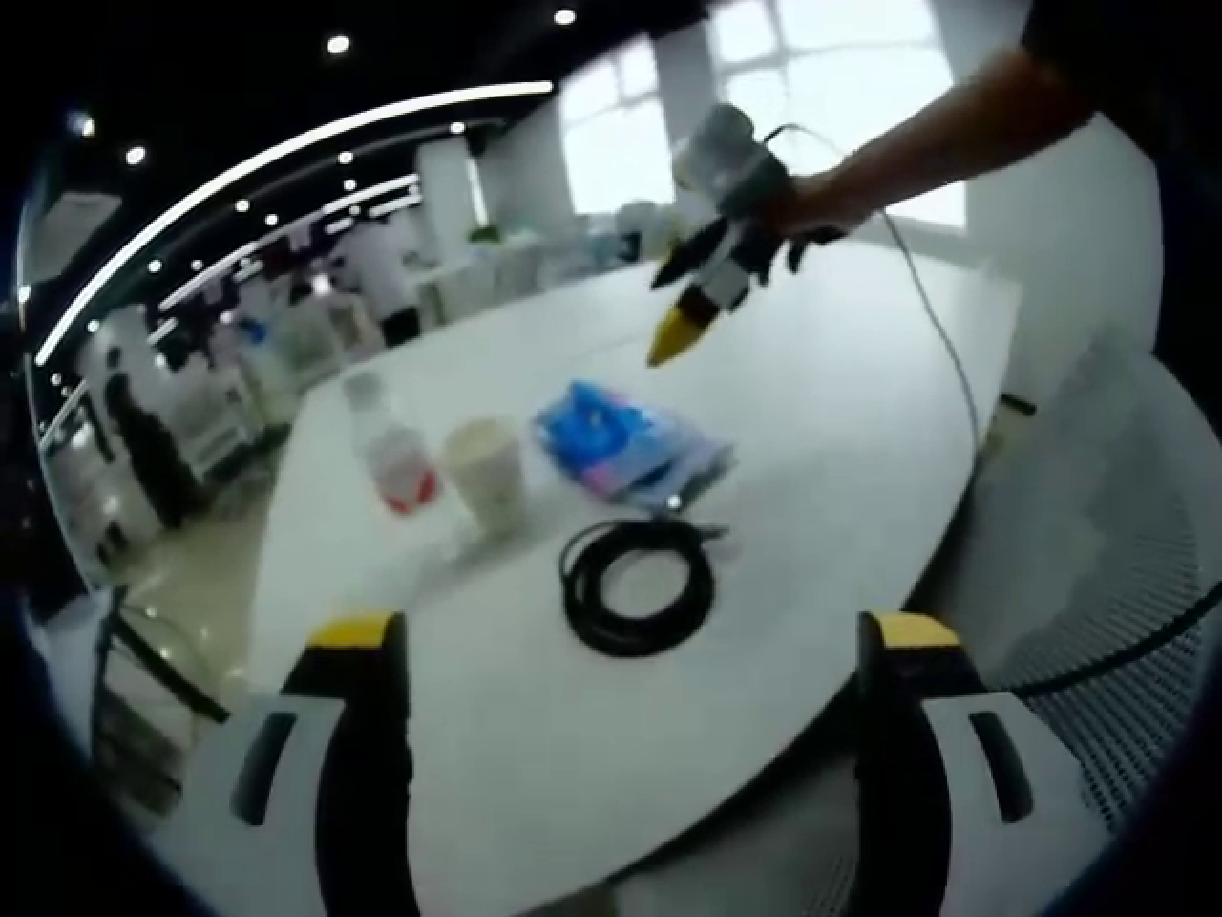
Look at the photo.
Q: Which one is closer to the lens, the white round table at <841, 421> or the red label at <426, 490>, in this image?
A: the red label
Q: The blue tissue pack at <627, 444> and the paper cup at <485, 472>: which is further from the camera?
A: the blue tissue pack
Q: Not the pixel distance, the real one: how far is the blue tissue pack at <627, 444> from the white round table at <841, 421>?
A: 244 millimetres
